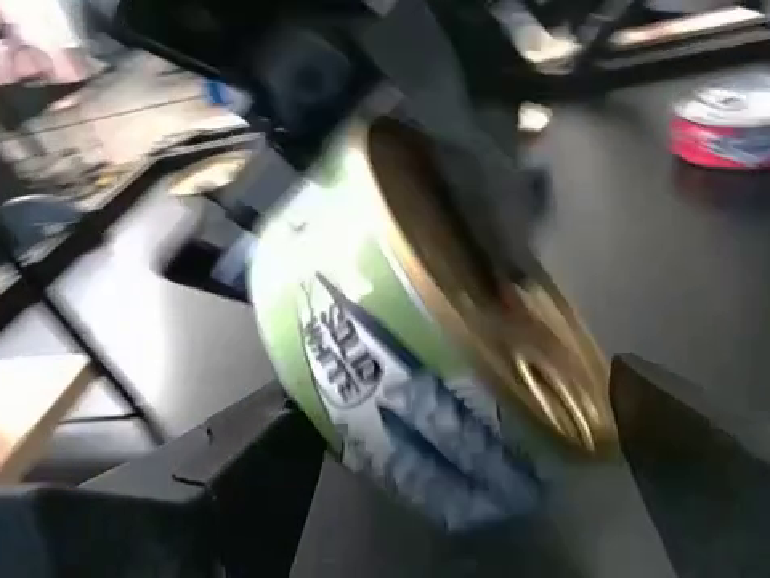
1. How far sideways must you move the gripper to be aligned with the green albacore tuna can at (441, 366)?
Left by 0.8 centimeters.
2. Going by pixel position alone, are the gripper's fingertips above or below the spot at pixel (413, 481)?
Above.
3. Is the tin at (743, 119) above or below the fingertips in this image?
Above.
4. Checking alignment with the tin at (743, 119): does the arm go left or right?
Right.
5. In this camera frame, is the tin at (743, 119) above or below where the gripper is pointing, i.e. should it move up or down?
Up.
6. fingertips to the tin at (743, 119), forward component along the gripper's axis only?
23.1 centimeters.
